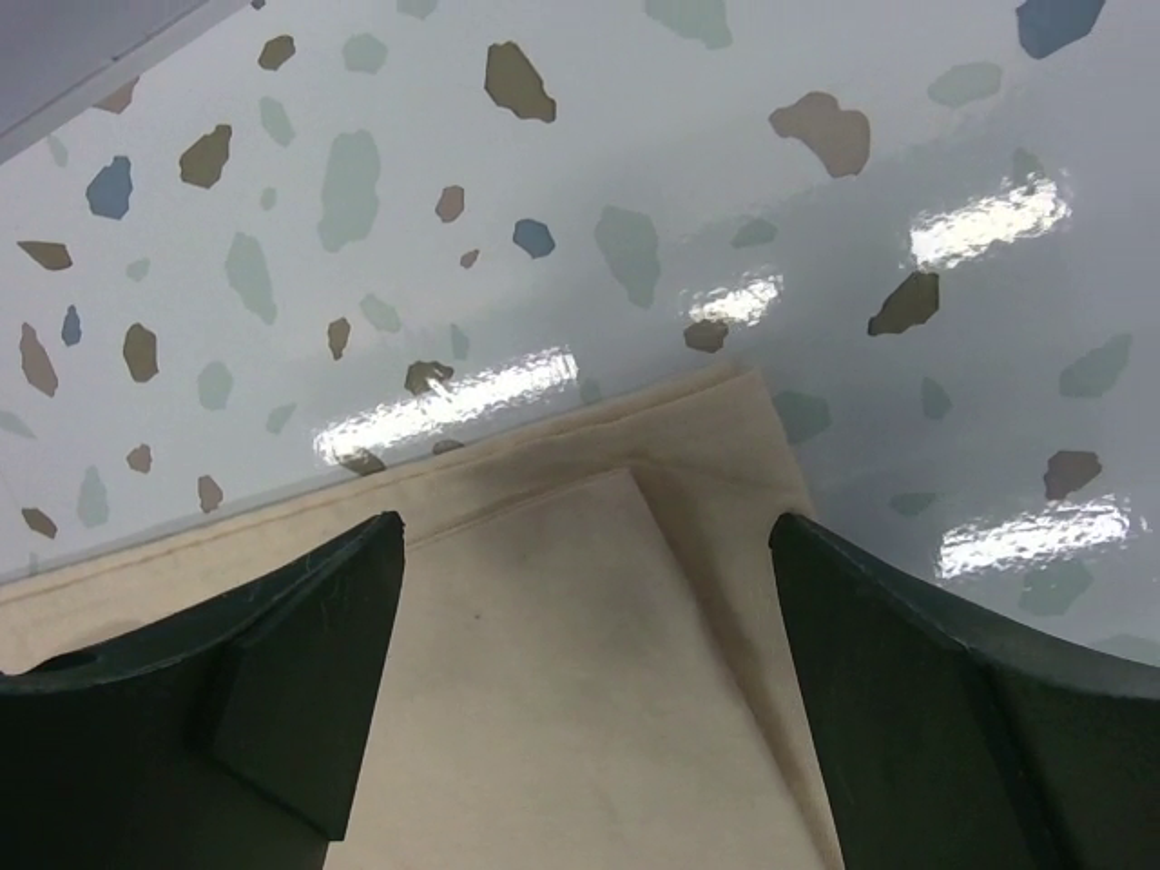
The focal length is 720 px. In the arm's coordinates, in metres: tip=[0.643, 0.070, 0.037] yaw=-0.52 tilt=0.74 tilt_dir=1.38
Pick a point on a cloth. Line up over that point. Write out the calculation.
Cloth: at (698, 439)
Spot straight below the gripper: (605, 515)
Error right in the picture ≈ 0.020 m
Error up in the picture ≈ 0.019 m
Picture right, in the arm's axes = (cos(yaw), sin(yaw)) = (cos(-0.52), sin(-0.52)) = (0.868, -0.497)
Picture up, in the arm's axes = (-sin(yaw), cos(yaw)) = (0.497, 0.868)
Move = error right · picture right + error up · picture up = 0.020 · (0.868, -0.497) + 0.019 · (0.497, 0.868) = (0.027, 0.007) m
Goal = tip + move = (0.643, 0.070) + (0.027, 0.007) = (0.670, 0.077) m
Length of the move = √(0.027² + 0.007²) = 0.028 m
Already lined up (within 0.02 m)? 0.028 ≥ 0.02, so no
